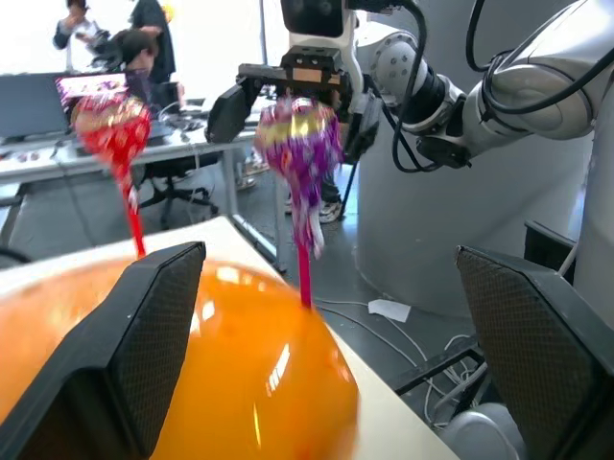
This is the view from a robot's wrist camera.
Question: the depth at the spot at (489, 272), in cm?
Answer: Approx. 8.7 centimetres.

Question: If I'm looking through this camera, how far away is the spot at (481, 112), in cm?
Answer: Approx. 34.3 centimetres.

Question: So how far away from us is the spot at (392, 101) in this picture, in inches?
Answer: Approx. 14.2 inches.

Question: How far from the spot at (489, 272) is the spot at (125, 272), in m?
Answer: Approx. 0.081 metres.

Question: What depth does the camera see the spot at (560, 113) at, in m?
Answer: Approx. 0.285 metres.

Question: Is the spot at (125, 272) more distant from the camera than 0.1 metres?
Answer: No.

